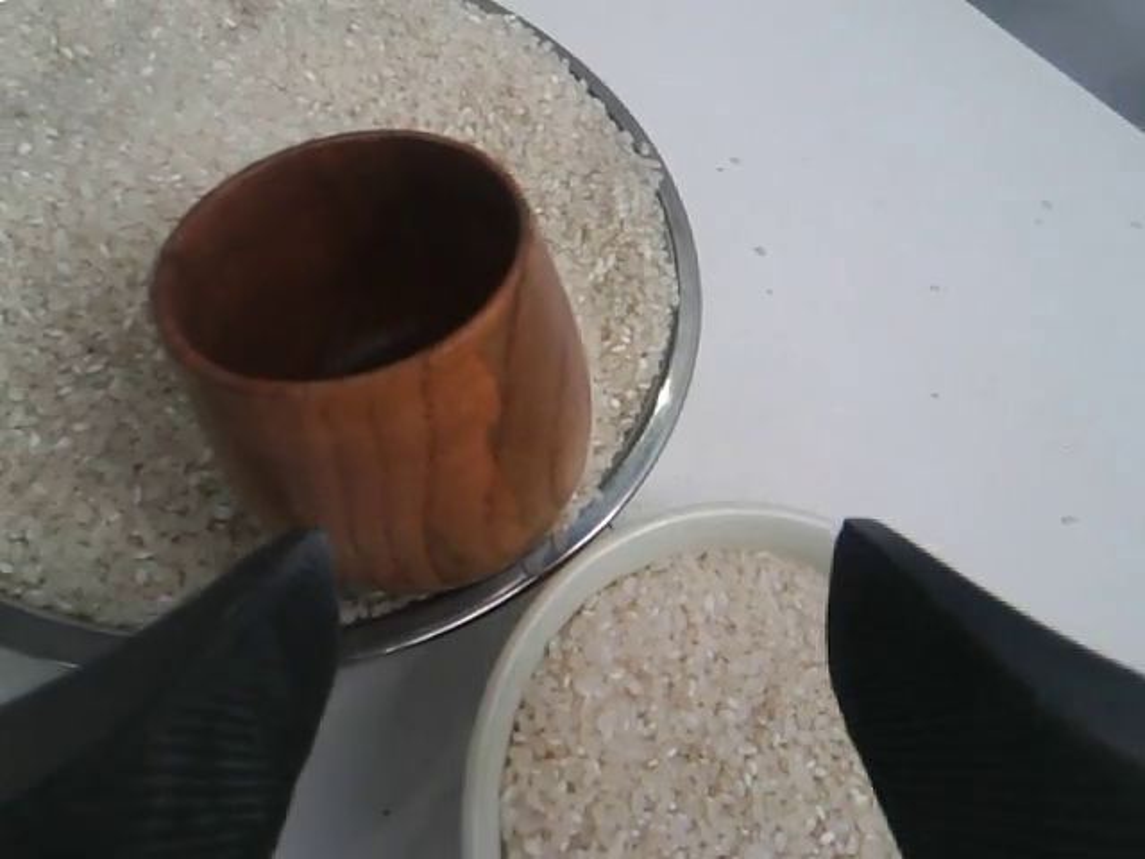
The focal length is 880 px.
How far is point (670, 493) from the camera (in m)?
0.26
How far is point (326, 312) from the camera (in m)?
0.20
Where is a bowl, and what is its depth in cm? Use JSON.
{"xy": [591, 573], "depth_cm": 18.9}
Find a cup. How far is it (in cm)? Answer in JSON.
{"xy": [396, 378], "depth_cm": 13.3}
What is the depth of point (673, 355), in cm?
23.9
